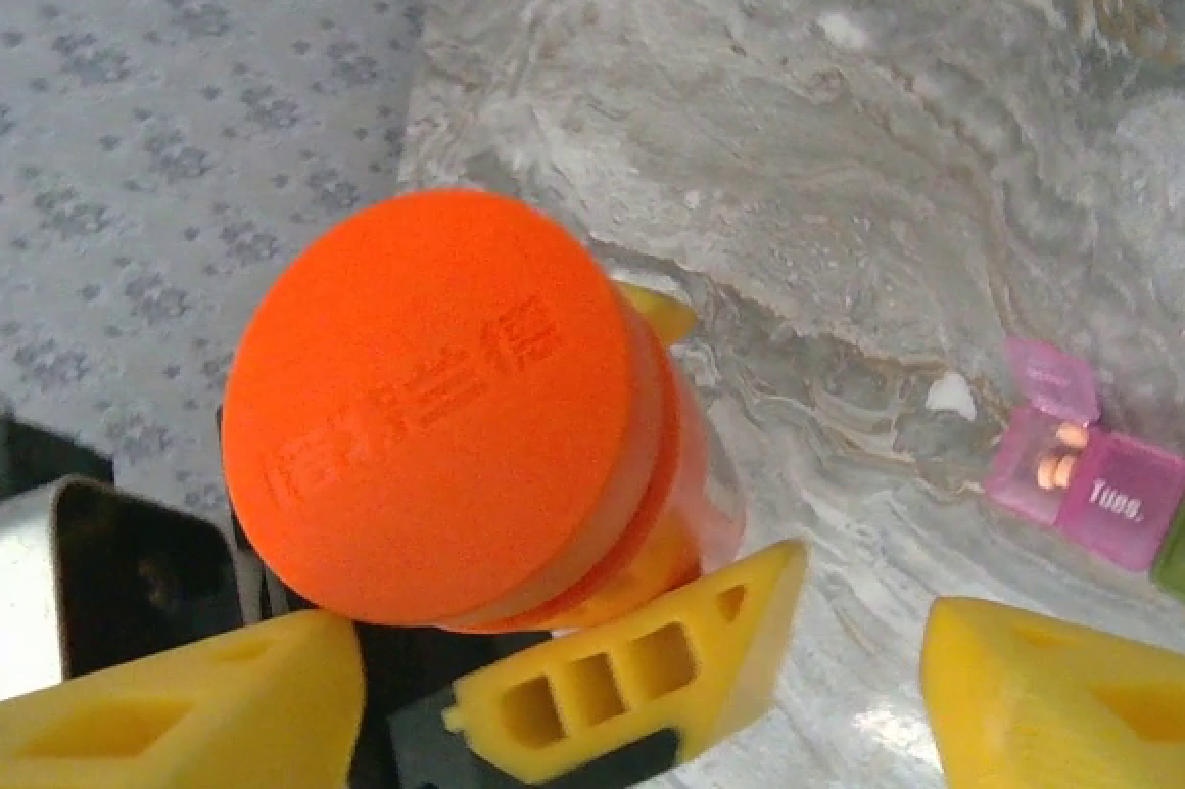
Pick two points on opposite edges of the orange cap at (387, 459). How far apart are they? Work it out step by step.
True size ≈ 4.7 cm
Opposite edges: (264, 559), (608, 280)
Size in the image = √((608 − 264)² + (559 − 280)²) = 443 px
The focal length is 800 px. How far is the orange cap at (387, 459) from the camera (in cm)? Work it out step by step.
Depth = focal length × true size / size in the image = 800 × 4.7 / 443 = 8.5 cm
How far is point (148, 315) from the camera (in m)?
0.642
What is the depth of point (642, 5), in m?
0.482
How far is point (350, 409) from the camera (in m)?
0.085
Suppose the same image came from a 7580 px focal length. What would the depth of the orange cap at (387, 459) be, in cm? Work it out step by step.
Depth = focal length × true size / size in the image = 7580 × 4.7 / 443 = 80.4 cm
